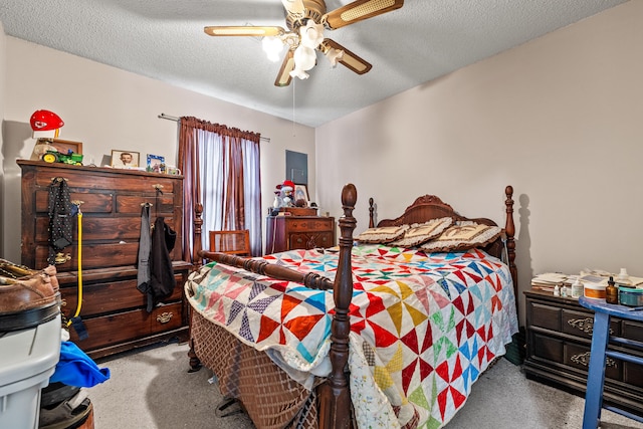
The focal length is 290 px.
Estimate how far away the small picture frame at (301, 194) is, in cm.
433.2
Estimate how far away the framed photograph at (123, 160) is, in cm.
283.6
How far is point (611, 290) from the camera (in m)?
1.47
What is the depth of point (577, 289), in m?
1.90
